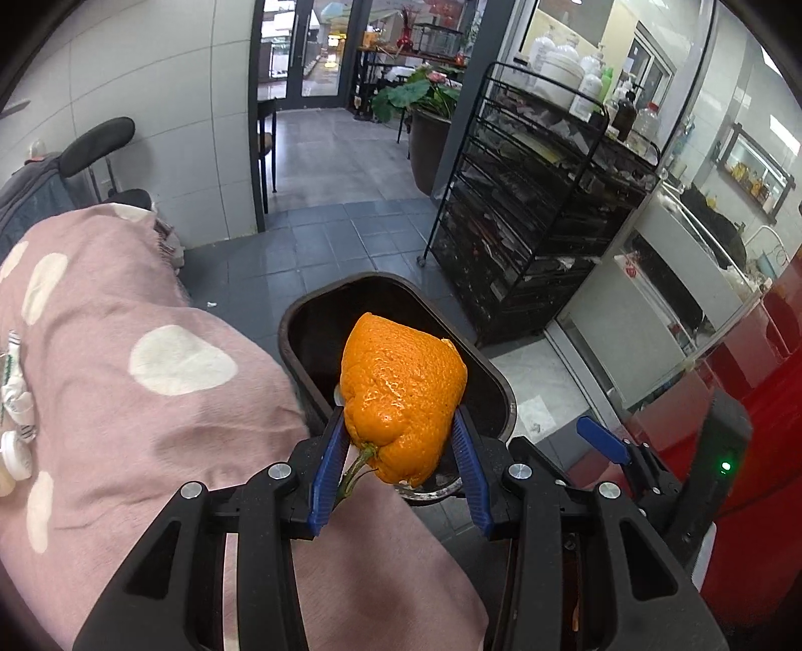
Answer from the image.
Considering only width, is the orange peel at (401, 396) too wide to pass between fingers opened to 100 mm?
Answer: Nope.
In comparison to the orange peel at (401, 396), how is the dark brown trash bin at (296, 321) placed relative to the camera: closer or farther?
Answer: farther
